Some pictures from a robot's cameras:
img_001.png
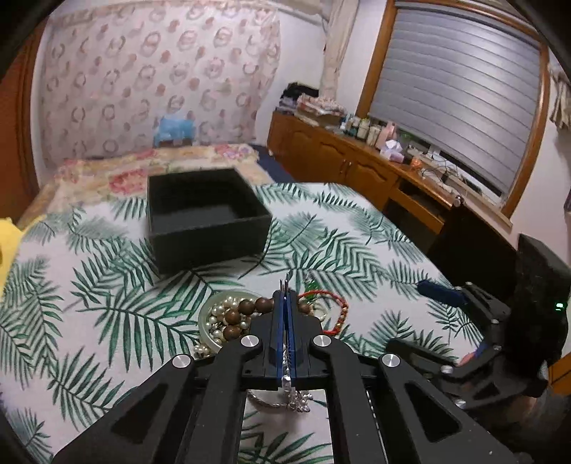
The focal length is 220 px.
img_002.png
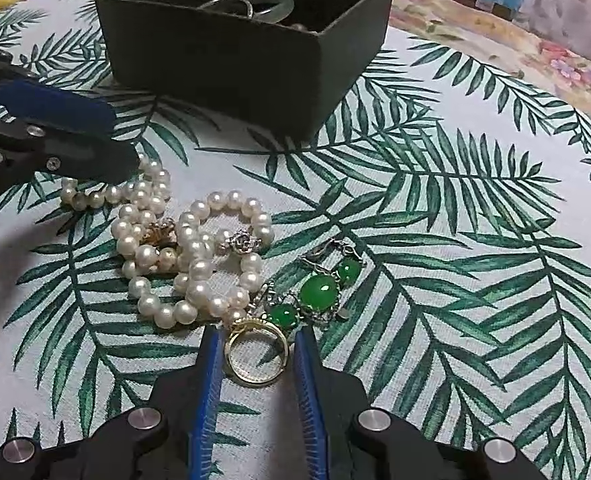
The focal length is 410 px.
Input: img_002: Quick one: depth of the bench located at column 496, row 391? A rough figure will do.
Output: The camera depth at the bench located at column 496, row 391 is 5in.
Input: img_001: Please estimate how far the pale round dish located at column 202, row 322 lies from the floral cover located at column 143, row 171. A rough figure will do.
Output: A string stretched from the pale round dish located at column 202, row 322 to the floral cover located at column 143, row 171 would measure 43in.
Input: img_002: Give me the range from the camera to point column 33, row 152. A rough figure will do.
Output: Seen from the camera, point column 33, row 152 lies at a depth of 4in.
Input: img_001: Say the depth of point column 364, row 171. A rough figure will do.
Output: The range from the camera to point column 364, row 171 is 52in.
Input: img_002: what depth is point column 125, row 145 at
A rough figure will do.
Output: Relative to the camera, point column 125, row 145 sits at a depth of 6in.
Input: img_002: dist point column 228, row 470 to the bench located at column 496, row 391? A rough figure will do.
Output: The 3D distance between point column 228, row 470 and the bench located at column 496, row 391 comes to 4in.
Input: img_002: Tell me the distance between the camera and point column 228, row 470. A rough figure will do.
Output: Point column 228, row 470 lies at roughly 4in from the camera.
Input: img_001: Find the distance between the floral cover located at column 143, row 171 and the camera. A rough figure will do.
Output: Seen from the camera, the floral cover located at column 143, row 171 lies at a depth of 36in.
